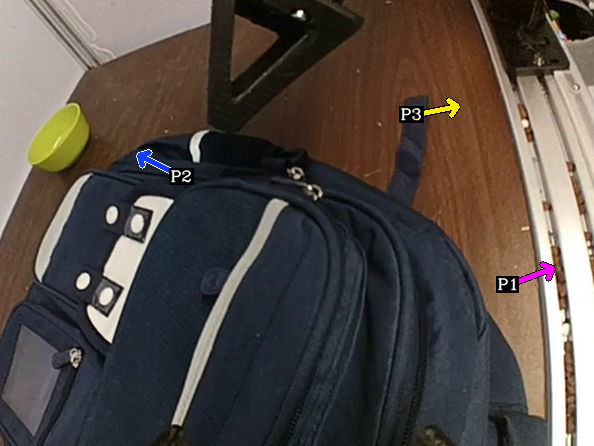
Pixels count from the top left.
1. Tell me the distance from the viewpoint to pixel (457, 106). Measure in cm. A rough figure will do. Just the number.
35
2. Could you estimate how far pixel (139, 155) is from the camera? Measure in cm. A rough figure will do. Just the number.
36
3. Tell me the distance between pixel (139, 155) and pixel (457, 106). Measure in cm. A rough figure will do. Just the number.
30
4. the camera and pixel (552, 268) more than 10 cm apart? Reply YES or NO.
YES.
